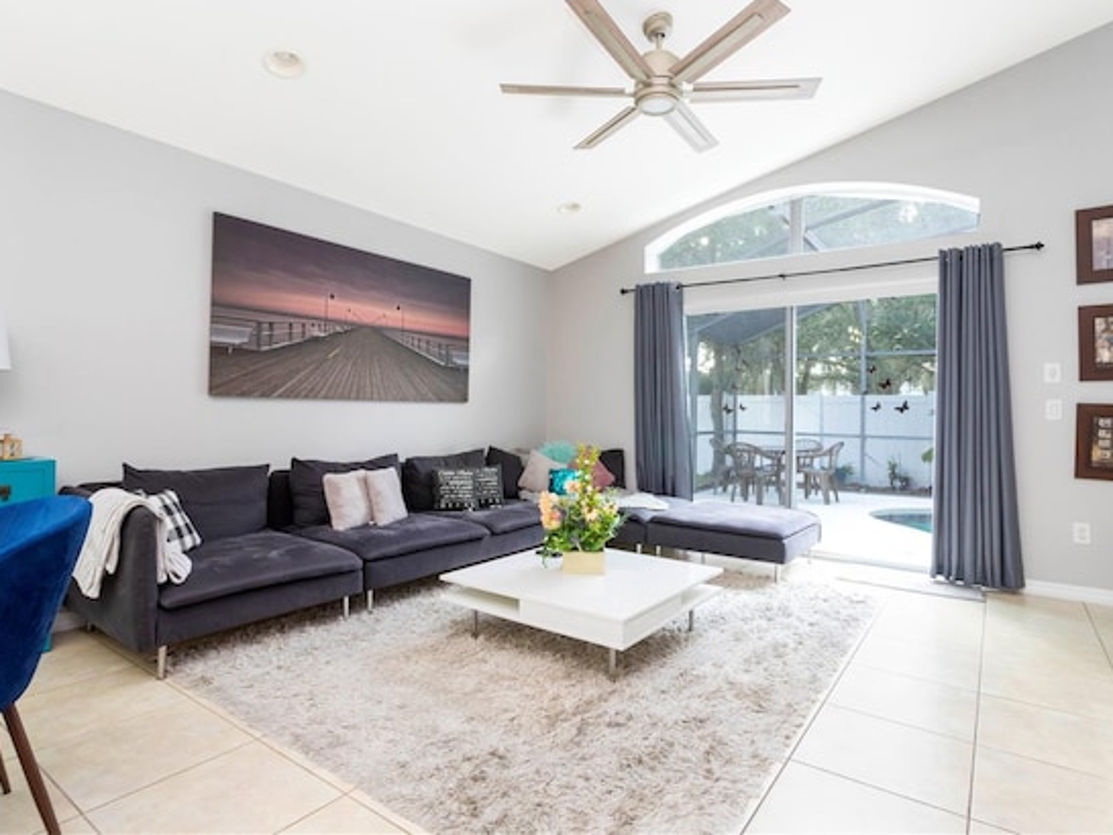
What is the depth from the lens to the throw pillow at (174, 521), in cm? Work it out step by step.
Opposite edges: (158, 492), (191, 551)
Real span across the line of sight ≈ 33.5 cm
Span in pixels = √((191 − 158)² + (551 − 492)²) = 68 px
Focal length ≈ 620 px
Depth = focal length × real span ÷ span in pixels = 620 × 33.5 ÷ 68 = 305.4 cm
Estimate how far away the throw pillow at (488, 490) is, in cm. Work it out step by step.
Opposite edges: (488, 466), (488, 508)
Real span across the line of sight ≈ 32.1 cm
Span in pixels = 508 − 466 = 42 px
Depth = focal length × real span ÷ span in pixels = 620 × 32.1 ÷ 42 = 473.9 cm
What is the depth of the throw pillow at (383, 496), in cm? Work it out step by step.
Opposite edges: (380, 468), (390, 524)
Real span across the line of sight ≈ 36.4 cm
Span in pixels = √((390 − 380)² + (524 − 468)²) = 57 px
Depth = focal length × real span ÷ span in pixels = 620 × 36.4 ÷ 57 = 395.9 cm
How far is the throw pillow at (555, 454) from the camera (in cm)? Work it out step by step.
Opposite edges: (537, 450), (577, 450)
Real span across the line of sight ≈ 35.3 cm
Span in pixels = 577 − 537 = 40 px
Depth = focal length × real span ÷ span in pixels = 620 × 35.3 ÷ 40 = 547.1 cm
